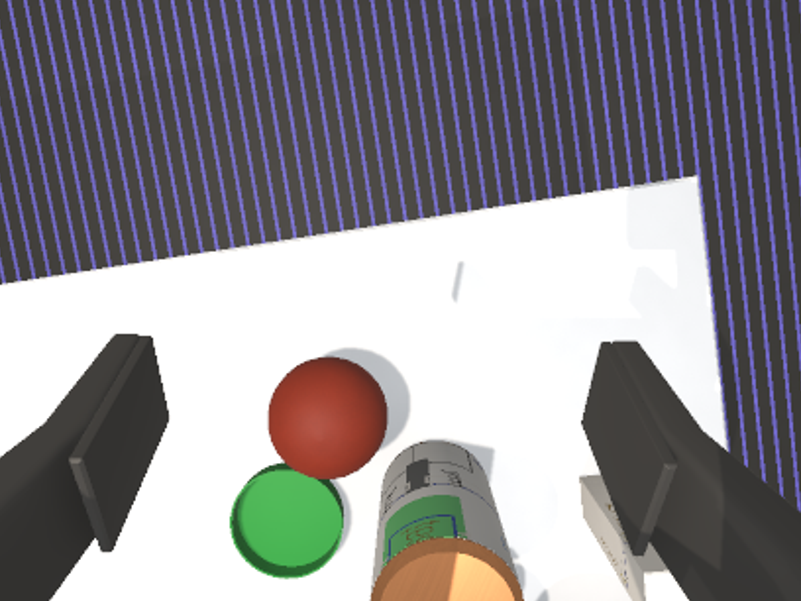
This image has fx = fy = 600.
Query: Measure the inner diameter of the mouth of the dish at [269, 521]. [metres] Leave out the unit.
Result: 0.066
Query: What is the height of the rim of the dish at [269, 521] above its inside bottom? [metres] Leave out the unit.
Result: 0.010
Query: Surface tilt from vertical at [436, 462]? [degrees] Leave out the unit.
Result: 0
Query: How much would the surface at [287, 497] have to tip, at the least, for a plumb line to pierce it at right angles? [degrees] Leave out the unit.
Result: 0
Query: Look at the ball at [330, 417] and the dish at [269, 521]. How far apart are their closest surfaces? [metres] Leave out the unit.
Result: 0.016
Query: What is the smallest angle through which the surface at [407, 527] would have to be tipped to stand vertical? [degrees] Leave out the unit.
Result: 0
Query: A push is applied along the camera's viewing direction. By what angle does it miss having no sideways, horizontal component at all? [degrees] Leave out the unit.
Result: 7
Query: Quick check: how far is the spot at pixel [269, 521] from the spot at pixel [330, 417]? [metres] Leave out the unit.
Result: 0.117
